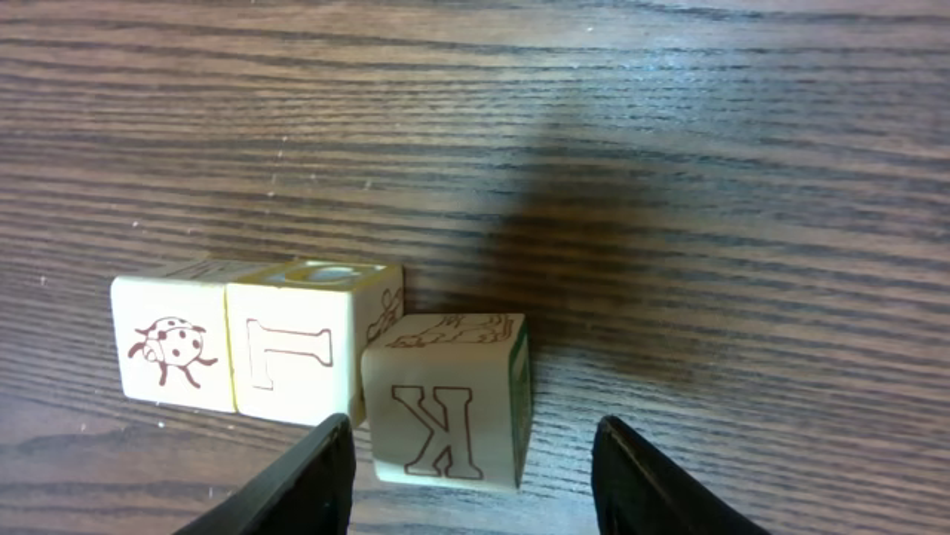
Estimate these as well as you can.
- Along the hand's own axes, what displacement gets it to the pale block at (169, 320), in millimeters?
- 66mm left, 16mm up and 18mm forward, relative to the hand.
